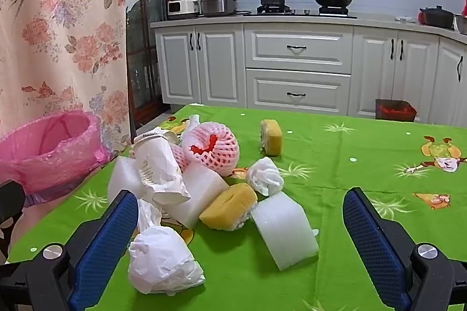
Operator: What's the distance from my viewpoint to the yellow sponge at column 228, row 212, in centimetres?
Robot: That's 32.7 cm.
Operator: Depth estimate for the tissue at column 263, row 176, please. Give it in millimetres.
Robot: It's roughly 398 mm from the lens.
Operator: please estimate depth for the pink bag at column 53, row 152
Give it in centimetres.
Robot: About 39.5 cm.
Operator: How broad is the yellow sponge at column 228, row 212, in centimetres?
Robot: Approximately 7.0 cm.
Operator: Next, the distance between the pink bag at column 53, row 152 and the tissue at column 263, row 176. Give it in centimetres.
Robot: Looks like 34.3 cm.
